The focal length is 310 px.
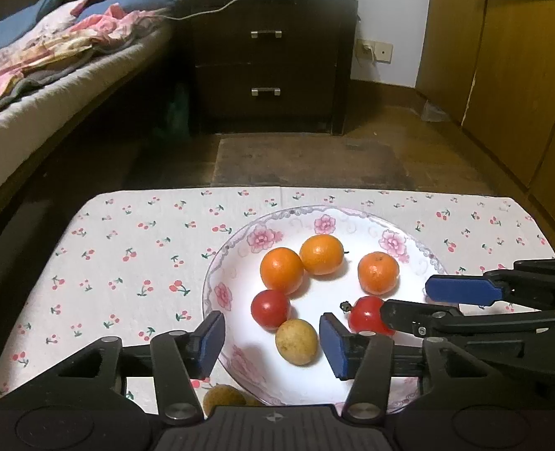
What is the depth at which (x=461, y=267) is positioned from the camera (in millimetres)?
265

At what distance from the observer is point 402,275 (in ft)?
0.796

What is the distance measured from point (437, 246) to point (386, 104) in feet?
4.194

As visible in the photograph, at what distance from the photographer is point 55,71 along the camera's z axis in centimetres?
32.3

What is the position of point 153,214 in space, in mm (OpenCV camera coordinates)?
(-131, -13, 312)

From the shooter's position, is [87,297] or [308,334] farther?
[87,297]

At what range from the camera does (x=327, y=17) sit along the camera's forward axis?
31.07 inches

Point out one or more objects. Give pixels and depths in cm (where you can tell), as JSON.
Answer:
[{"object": "cherry-print bench", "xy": [117, 259], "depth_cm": 26.1}, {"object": "yellowish fruit", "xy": [297, 341], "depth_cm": 18.1}, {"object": "smaller tomato", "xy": [271, 309], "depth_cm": 19.8}, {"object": "brownish fruit", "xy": [223, 398]}, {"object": "plate", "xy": [225, 255], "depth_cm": 22.9}]

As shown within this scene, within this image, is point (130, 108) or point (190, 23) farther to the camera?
point (190, 23)

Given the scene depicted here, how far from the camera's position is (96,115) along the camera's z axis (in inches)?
16.57

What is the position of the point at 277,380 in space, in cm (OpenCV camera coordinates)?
(0.0, 9.5, 17.5)

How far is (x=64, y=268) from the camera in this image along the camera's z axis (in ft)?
0.811

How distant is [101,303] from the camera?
224 mm

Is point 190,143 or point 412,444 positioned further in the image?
point 190,143

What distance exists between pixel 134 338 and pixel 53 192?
0.232m

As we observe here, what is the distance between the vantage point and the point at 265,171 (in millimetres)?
404

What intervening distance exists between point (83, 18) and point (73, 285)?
102.6 centimetres

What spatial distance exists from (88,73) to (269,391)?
1.565 feet
